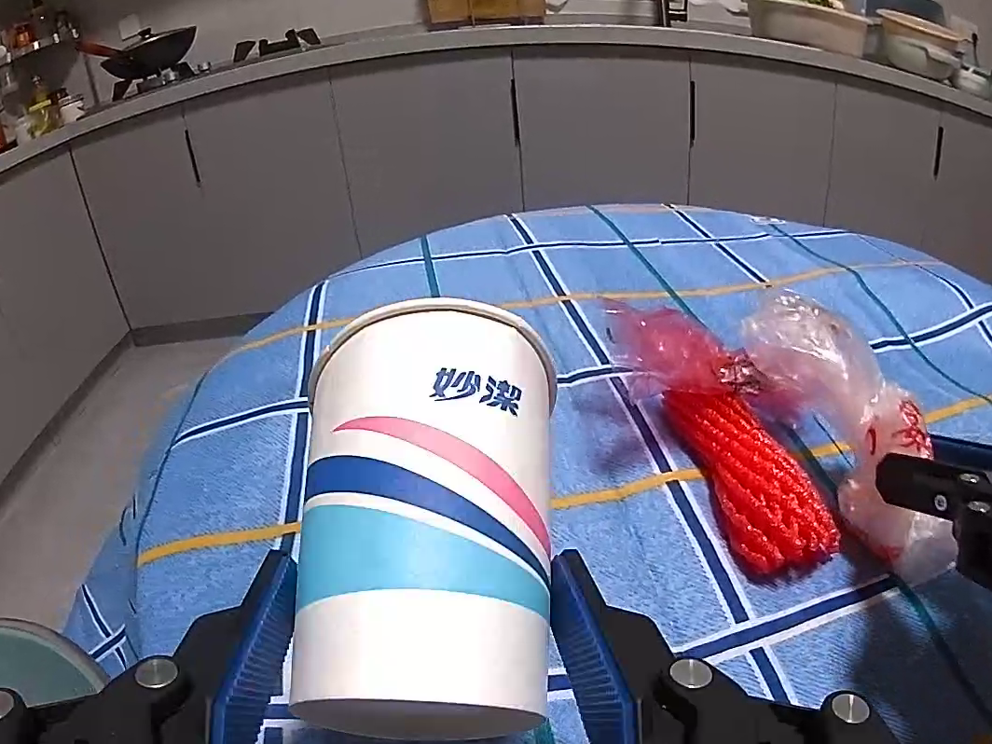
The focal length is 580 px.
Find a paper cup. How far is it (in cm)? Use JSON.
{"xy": [421, 584], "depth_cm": 9.7}
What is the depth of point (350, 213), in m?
1.41
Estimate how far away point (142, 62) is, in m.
1.30
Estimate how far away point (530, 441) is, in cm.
12.1
